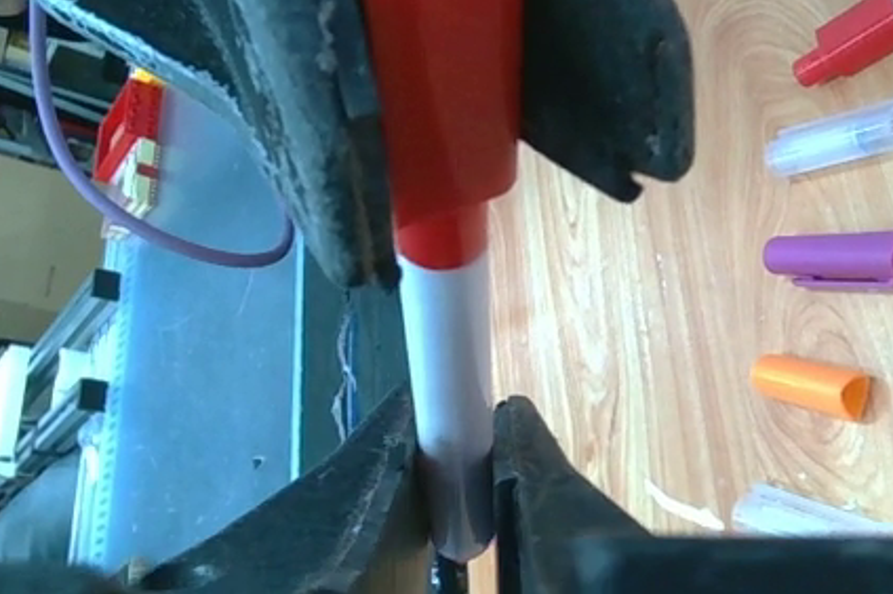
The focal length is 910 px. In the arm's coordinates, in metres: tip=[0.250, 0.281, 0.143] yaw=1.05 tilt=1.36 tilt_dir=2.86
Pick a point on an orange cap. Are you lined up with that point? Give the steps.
Orange cap: at (814, 386)
Where the gripper would land if lowered straight down: (869, 492)
Error right in the picture ≈ -0.005 m
Error up in the picture ≈ 0.027 m
Picture right, in the arm's axes = (cos(yaw), sin(yaw)) = (cos(1.05), sin(1.05)) = (0.498, 0.867)
Picture up, in the arm's axes = (-sin(yaw), cos(yaw)) = (-0.867, 0.498)
Move = error right × picture right + error up × picture up = -0.005 × (0.498, 0.867) + 0.027 × (-0.867, 0.498) = (-0.026, 0.009) m
New position = tip + move = (0.250, 0.281) + (-0.026, 0.009) = (0.224, 0.290) m
Length of the move = √((-0.026)² + 0.009²) = 0.028 m
Lined up (within 0.02 m)? 0.028 ≥ 0.02, so no
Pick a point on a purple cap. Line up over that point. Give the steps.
Purple cap: at (839, 260)
Where the gripper would land if lowered straight down: (869, 492)
Error right in the picture ≈ 0.008 m, ignoring height (the point only appears left of the landing spot because of the viewpoint)
Error up in the picture ≈ 0.059 m
Picture right, in the arm's axes = (cos(yaw), sin(yaw)) = (cos(1.05), sin(1.05)) = (0.498, 0.867)
Picture up, in the arm's axes = (-sin(yaw), cos(yaw)) = (-0.867, 0.498)
Move = error right × picture right + error up × picture up = 0.008 × (0.498, 0.867) + 0.059 × (-0.867, 0.498) = (-0.047, 0.036) m
New position = tip + move = (0.250, 0.281) + (-0.047, 0.036) = (0.203, 0.317) m
Length of the move = √((-0.047)² + 0.036²) = 0.059 m
Lined up to begin with (within 0.02 m)? 0.059 ≥ 0.02, so no
